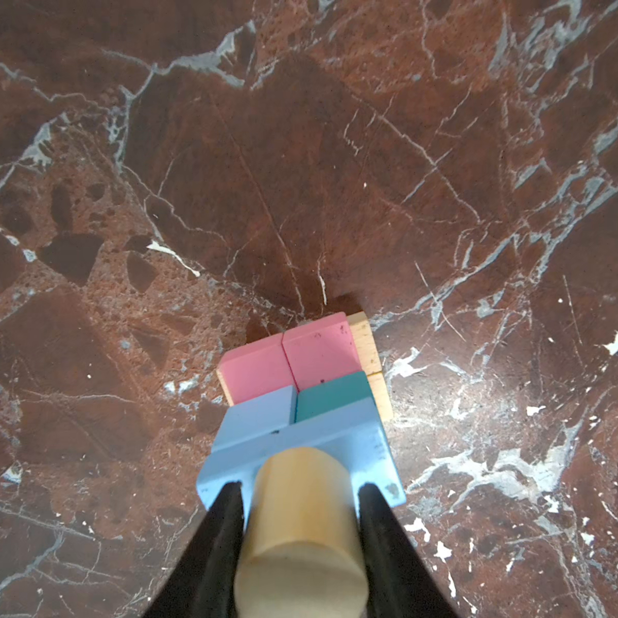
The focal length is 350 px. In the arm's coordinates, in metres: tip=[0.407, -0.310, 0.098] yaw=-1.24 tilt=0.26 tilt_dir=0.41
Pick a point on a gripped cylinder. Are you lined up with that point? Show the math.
Gripped cylinder: at (299, 530)
Where the gripper would land: (302, 508)
Offset right in the image ≈ 0.000 m
Offset up in the image ≈ 0.009 m, after correcting for the viewing angle (in raw pixels, the point is below the landing spot)
Image right, in the arm's axes = (cos(yaw), sin(yaw)) = (cos(-1.24), sin(-1.24)) = (0.325, -0.946)
Image up, in the arm's axes = (-sin(yaw), cos(yaw)) = (0.946, 0.325)
Move = offset right × image right + offset up × image up = 0.000 × (0.325, -0.946) + 0.009 × (0.946, 0.325) = (0.009, 0.003) m
Target = tip + move = (0.407, -0.310) + (0.009, 0.003) = (0.416, -0.307) m
Length of the move = √(0.009² + 0.003²) = 0.009 m
Lined up (within 0.02 m)? 0.009 < 0.02, so yes
